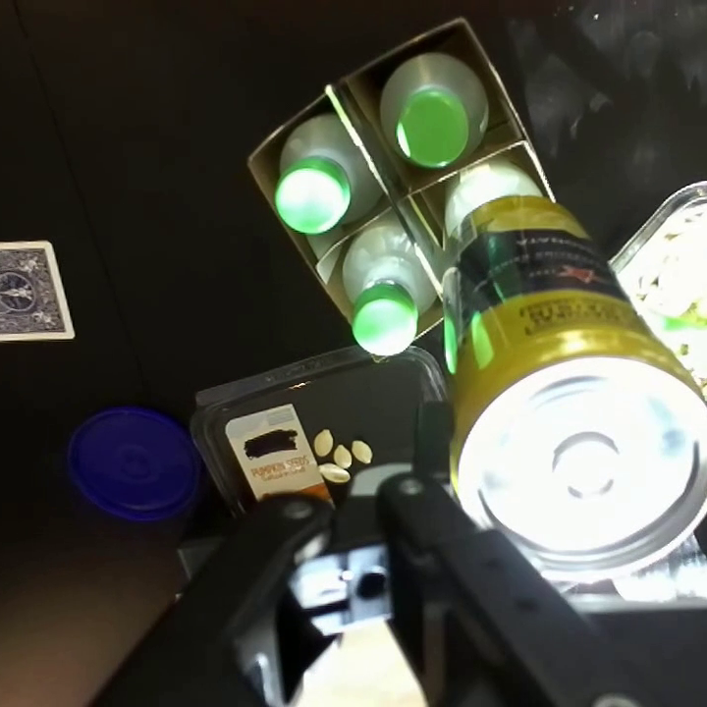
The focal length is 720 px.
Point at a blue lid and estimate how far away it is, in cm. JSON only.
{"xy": [134, 464], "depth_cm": 50.3}
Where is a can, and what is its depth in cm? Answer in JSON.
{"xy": [583, 445], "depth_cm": 14.4}
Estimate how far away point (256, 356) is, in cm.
47.5
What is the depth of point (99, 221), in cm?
44.1
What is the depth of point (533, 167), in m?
0.326
